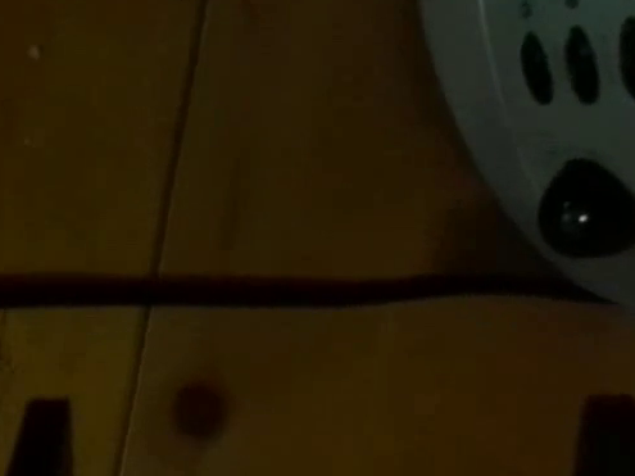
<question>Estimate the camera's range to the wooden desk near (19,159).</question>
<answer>Around 24.2 cm.</answer>
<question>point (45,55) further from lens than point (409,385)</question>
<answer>No.</answer>
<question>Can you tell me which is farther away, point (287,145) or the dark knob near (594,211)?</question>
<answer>Point (287,145).</answer>
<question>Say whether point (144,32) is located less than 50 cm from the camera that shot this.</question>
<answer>Yes.</answer>
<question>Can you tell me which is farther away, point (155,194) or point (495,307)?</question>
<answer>Point (495,307).</answer>
